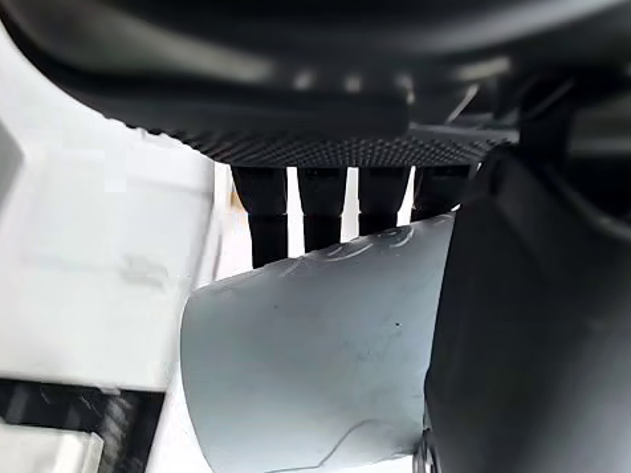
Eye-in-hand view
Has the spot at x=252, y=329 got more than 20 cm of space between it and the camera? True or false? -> False
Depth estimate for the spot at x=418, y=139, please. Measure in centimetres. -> 6.6
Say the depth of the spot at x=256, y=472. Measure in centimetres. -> 8.8
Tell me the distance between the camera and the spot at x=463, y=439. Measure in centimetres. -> 6.0
